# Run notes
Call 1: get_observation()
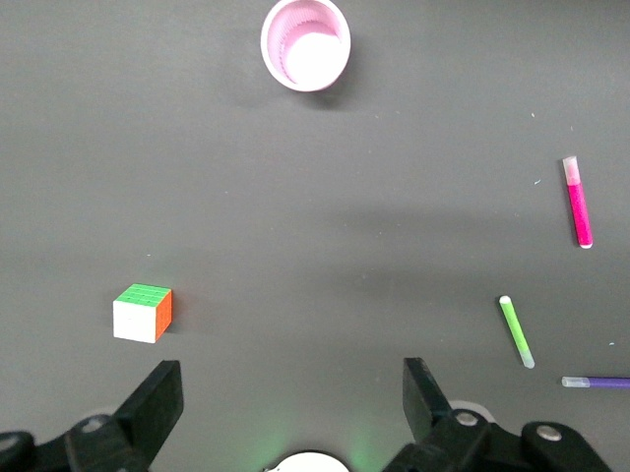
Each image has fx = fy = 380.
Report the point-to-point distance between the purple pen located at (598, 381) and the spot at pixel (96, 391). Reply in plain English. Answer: The straight-line distance between the purple pen located at (598, 381) and the spot at pixel (96, 391) is 32.7 inches.
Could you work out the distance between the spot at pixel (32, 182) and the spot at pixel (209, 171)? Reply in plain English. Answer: The distance from the spot at pixel (32, 182) to the spot at pixel (209, 171) is 10.3 inches.
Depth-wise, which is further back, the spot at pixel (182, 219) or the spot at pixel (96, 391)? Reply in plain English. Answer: In this photo, of the spot at pixel (182, 219) and the spot at pixel (96, 391), the more distant one is the spot at pixel (96, 391).
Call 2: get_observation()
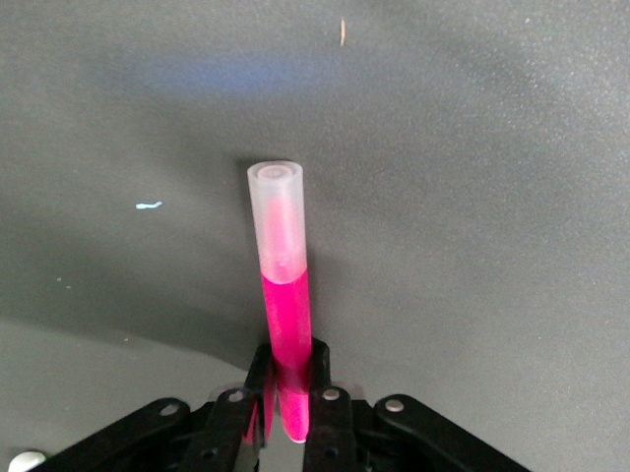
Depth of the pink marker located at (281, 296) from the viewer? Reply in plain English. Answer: The pink marker located at (281, 296) has a depth from the camera of 5.0 inches.
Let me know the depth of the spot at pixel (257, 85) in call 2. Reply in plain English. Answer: The z-distance from the camera to the spot at pixel (257, 85) in call 2 is 3.9 inches.
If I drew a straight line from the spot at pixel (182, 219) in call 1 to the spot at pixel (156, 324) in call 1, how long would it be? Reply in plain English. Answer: The real-world distance between the spot at pixel (182, 219) in call 1 and the spot at pixel (156, 324) in call 1 is approximately 6.1 inches.
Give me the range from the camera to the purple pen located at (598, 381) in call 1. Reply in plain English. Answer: Seen from the camera, the purple pen located at (598, 381) in call 1 lies at a depth of 23.4 inches.
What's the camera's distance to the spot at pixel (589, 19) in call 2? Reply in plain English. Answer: The spot at pixel (589, 19) in call 2 has a depth from the camera of 3.6 inches.
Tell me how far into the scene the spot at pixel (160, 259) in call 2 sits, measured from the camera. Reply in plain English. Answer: The distance between the lens and the spot at pixel (160, 259) in call 2 is 5.2 inches.
